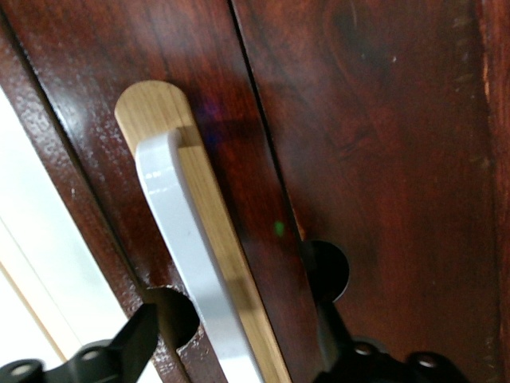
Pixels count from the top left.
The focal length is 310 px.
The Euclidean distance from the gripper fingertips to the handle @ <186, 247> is 6.1 centimeters.
